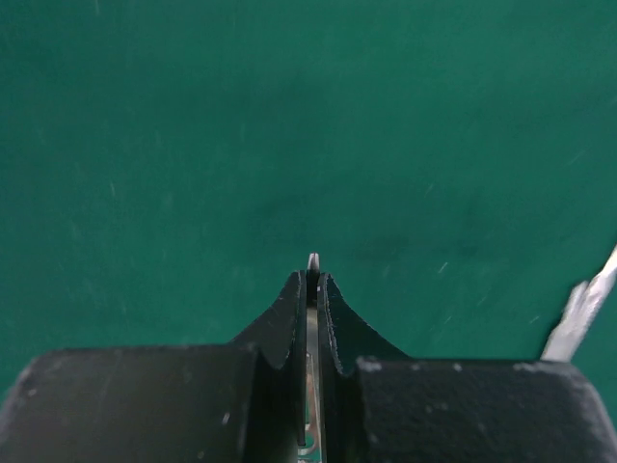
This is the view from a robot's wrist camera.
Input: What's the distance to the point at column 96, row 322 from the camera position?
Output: 23.7 centimetres
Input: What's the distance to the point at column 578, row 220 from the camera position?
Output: 18.2 centimetres
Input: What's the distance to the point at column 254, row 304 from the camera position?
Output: 21.9 centimetres
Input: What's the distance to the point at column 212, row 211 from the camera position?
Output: 19.9 centimetres
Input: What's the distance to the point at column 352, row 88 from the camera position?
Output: 17.0 centimetres
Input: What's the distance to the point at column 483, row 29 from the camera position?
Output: 15.6 centimetres
